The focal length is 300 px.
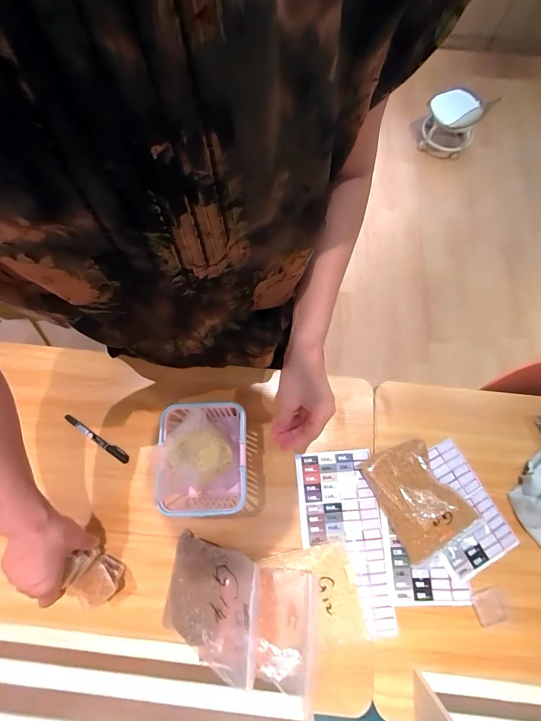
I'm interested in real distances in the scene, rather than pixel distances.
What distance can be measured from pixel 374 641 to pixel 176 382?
1.664 ft

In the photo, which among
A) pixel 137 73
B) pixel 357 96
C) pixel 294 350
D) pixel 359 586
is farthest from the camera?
pixel 359 586

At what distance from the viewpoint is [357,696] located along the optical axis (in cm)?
42.9

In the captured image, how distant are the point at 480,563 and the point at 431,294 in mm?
1396

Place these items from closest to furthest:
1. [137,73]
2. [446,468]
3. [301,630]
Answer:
[137,73] → [301,630] → [446,468]

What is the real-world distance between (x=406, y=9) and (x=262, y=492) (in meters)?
0.549

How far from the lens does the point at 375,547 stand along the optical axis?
1.590ft

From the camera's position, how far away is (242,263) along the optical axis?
0.254 meters

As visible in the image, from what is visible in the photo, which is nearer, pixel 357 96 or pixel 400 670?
pixel 357 96

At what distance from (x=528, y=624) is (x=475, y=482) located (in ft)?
0.687

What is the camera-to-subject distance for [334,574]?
46.3 cm

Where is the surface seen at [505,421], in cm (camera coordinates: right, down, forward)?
(42.3, 10.9, 54.2)

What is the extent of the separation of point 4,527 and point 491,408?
29.13 inches

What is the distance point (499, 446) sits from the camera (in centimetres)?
53.1

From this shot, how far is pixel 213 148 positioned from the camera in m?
0.172

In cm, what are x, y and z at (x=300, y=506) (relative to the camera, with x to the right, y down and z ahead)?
(5.1, 24.2, 50.3)

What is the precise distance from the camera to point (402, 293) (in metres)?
1.478

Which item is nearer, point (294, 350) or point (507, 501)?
point (294, 350)

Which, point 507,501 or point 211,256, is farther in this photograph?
point 507,501

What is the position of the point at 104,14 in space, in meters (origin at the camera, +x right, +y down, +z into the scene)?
(-0.064, -0.134, 0.116)

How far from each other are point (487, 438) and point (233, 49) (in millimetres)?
633

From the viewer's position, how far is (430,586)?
0.472m

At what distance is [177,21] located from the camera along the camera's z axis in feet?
0.413
